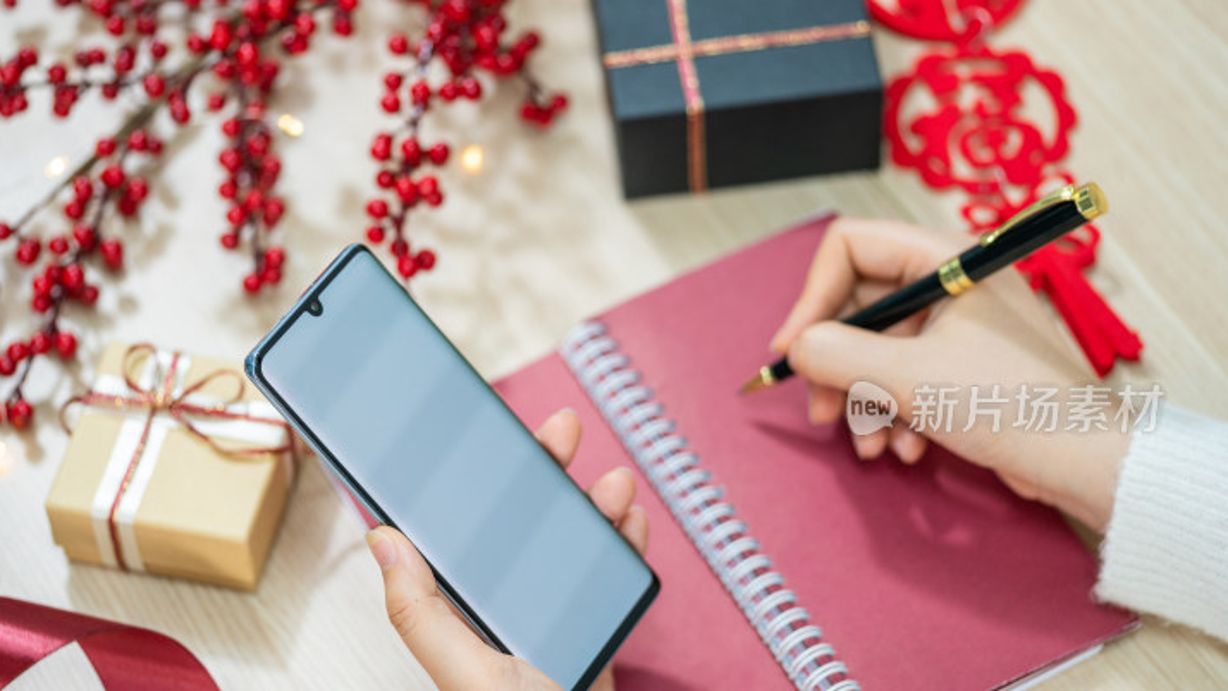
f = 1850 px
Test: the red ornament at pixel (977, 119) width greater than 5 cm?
yes
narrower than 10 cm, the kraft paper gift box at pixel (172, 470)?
yes
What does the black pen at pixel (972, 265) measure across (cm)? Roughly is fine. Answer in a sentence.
The estimated width of the black pen at pixel (972, 265) is 1 cm.
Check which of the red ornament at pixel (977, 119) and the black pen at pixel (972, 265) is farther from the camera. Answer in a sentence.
Depth comparison of the red ornament at pixel (977, 119) and the black pen at pixel (972, 265): the farther is the red ornament.
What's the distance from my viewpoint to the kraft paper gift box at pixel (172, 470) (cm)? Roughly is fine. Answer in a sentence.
The depth of the kraft paper gift box at pixel (172, 470) is 62 cm.
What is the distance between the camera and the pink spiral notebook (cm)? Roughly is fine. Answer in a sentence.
The estimated depth of the pink spiral notebook from the camera is 63 cm.
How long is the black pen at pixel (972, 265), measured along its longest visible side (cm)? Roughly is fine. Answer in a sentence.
The real-world length of the black pen at pixel (972, 265) comes to approximately 13 cm.
